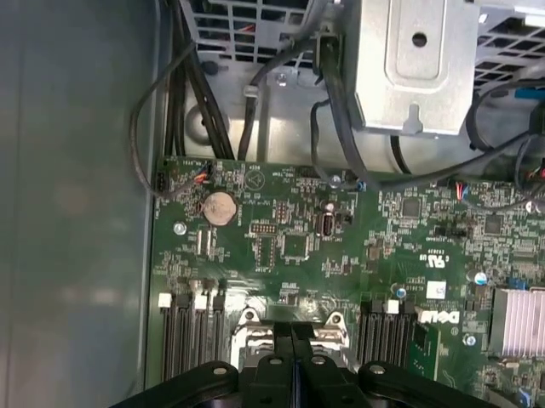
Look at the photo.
From the viewpoint of this photo, the point at (x=443, y=30) is 13.2 centimeters away.
Of the point at (x=521, y=271) and the point at (x=208, y=382), the lower depth value goes to the point at (x=208, y=382).
The estimated depth of the point at (x=122, y=370) from the camera is 17.6 centimeters.
